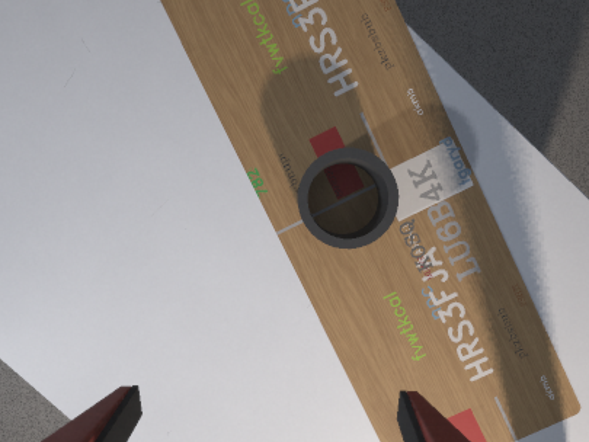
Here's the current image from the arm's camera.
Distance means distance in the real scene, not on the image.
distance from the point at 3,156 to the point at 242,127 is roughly 10.4in
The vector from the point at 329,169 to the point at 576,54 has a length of 49.1in.
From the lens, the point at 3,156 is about 15.0in away.
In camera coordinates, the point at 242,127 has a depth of 14.5in.
